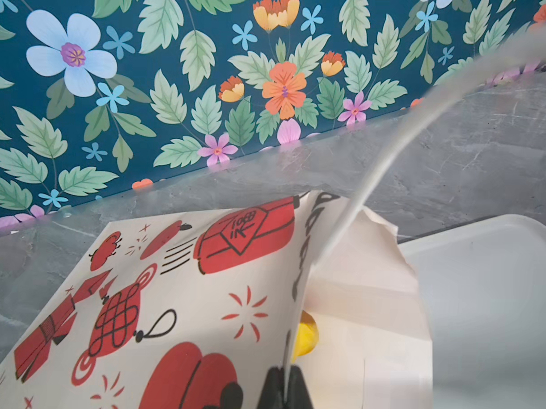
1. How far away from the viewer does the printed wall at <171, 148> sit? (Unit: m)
Looks like 0.472 m.
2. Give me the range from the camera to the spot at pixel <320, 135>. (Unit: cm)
Maybe 51.8 cm.
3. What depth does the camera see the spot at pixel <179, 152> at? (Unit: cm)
It's about 48.2 cm away.
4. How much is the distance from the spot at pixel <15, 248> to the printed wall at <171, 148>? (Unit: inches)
The distance is about 9.6 in.
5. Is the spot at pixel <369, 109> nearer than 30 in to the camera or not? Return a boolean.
True
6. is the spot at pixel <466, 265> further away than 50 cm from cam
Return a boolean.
False
